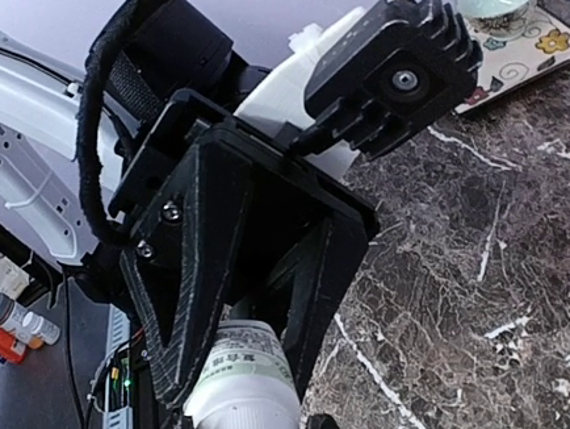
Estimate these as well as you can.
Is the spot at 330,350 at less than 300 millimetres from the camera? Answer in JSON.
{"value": false}
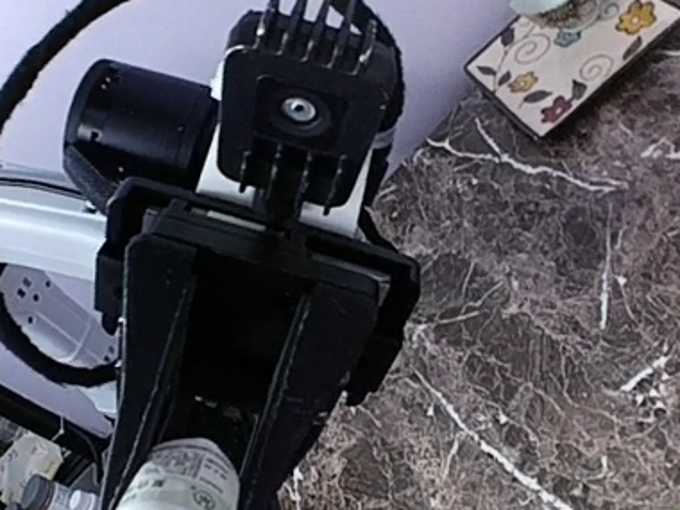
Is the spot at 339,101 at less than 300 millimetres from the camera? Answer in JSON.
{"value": true}
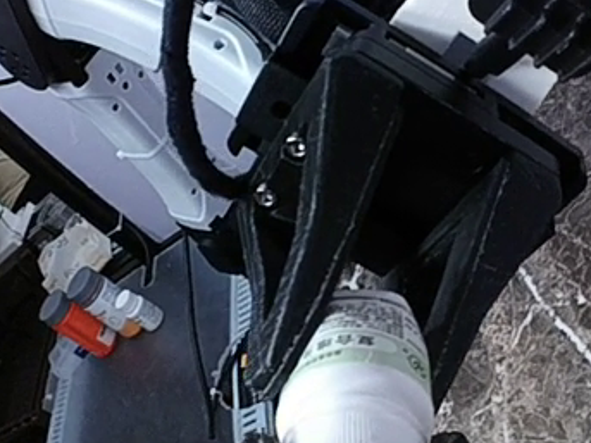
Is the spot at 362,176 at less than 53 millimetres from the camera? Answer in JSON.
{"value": false}
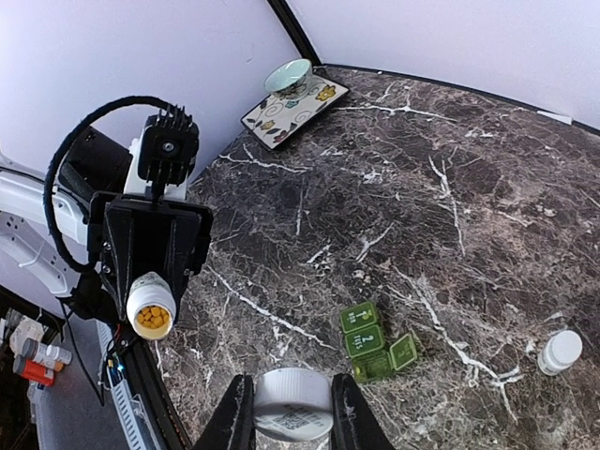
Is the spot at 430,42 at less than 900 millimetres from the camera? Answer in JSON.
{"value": true}
